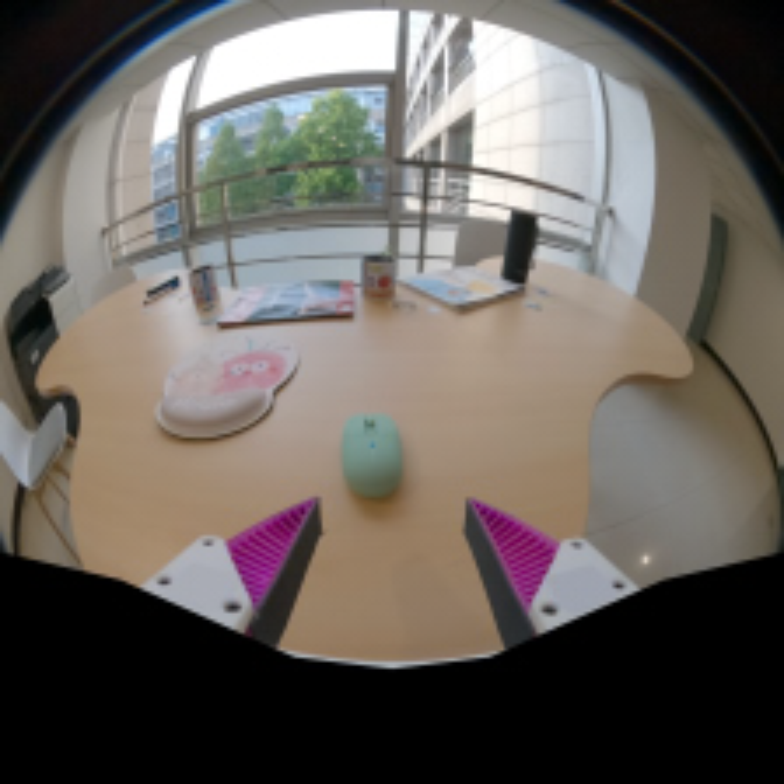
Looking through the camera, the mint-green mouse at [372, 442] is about 28 cm away.
